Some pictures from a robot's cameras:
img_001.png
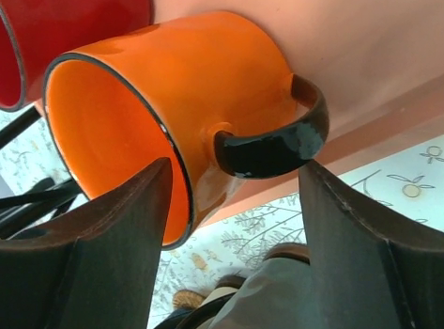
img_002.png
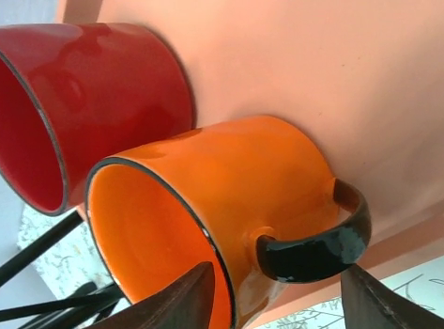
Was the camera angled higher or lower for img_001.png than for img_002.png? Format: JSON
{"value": "lower"}
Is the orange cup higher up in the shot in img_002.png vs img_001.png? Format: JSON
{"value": "no"}
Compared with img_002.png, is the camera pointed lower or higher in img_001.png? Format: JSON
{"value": "lower"}
